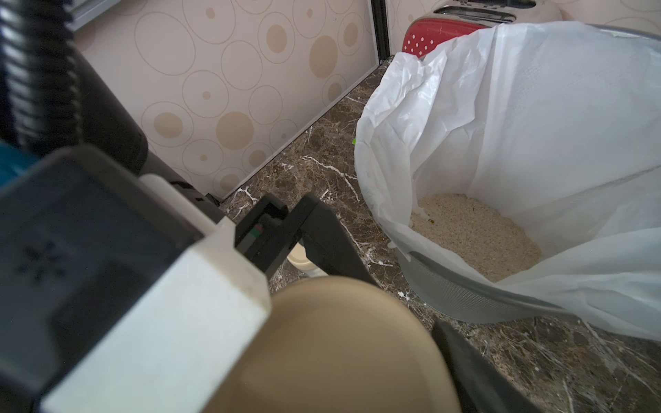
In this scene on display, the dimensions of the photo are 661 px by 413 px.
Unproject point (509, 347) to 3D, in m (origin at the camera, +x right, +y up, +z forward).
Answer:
(0.261, -0.192, 0.334)

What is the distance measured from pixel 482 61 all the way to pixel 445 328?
0.29 m

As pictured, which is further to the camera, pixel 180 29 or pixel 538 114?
pixel 180 29

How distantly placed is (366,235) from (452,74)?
31.0 cm

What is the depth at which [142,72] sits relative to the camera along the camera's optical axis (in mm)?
475

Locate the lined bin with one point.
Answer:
[465,297]

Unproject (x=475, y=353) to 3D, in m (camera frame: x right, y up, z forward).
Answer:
(0.038, -0.036, 0.061)

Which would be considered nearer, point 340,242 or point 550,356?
point 340,242

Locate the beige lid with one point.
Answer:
(339,340)

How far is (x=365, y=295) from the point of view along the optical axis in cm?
7.3

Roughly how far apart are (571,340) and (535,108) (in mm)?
298

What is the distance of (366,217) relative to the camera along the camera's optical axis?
50.7 cm

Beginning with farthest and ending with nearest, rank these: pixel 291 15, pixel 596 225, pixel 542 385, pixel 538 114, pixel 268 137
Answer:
1. pixel 268 137
2. pixel 291 15
3. pixel 542 385
4. pixel 538 114
5. pixel 596 225

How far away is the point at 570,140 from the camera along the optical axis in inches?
10.13

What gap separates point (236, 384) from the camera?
0.07m

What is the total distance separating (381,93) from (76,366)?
26.1cm

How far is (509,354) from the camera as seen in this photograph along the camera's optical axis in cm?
33.1

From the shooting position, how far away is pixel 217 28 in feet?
1.68

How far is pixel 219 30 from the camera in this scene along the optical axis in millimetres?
515
